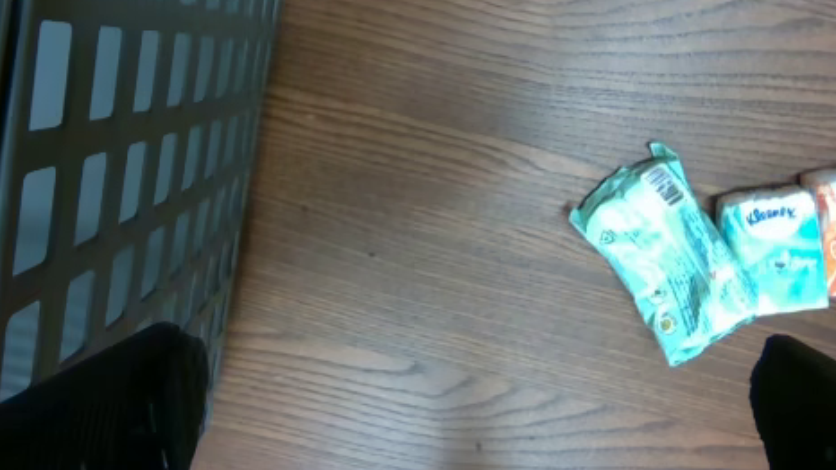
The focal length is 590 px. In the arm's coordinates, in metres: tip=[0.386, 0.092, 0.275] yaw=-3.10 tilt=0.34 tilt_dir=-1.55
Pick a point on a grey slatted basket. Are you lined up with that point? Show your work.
Grey slatted basket: at (97, 99)
Where the gripper would land: (470, 155)
Error right in the image ≈ -0.100 m
Error up in the image ≈ 0.040 m
Image right, in the arm's axes = (cos(yaw), sin(yaw)) = (cos(-3.10), sin(-3.10)) = (-0.999, -0.042)
Image up, in the arm's axes = (-sin(yaw), cos(yaw)) = (0.042, -0.999)
Move = error right × image right + error up × image up = -0.100 × (-0.999, -0.042) + 0.040 × (0.042, -0.999) = (0.102, -0.036) m
Target = tip + move = (0.386, 0.092) + (0.102, -0.036) = (0.488, 0.056) m
Distance to move = √(0.102² + (-0.036)²) = 0.108 m
Lined up (within 0.02 m)? 0.108 ≥ 0.02, so no
